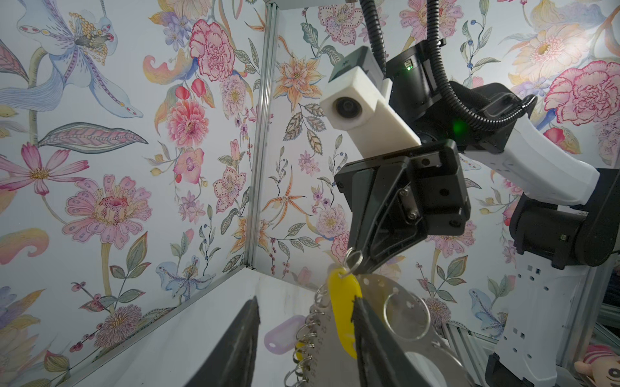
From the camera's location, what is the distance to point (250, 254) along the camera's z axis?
0.923 meters

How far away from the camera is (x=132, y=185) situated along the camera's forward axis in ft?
1.562

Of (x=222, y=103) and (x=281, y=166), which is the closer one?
(x=222, y=103)

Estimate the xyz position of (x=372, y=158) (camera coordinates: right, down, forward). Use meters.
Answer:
(0.060, -0.025, 0.201)

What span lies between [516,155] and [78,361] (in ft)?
2.658

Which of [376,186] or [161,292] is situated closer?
[376,186]

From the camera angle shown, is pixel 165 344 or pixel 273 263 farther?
pixel 273 263

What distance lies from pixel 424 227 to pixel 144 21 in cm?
62.5

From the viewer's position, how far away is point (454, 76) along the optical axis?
0.649 metres

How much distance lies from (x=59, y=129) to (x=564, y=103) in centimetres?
111.5

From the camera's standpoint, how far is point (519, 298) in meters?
0.361

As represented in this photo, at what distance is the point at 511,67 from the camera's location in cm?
60.2

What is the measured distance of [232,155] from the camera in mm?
767

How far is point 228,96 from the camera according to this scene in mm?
705

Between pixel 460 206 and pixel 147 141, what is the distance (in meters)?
0.590

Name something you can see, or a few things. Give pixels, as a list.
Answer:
- split ring (354, 258)
- yellow tag (342, 302)

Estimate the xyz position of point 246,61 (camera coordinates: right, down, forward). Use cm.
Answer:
(-21.1, -41.3, 75.7)

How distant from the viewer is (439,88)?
0.222 m
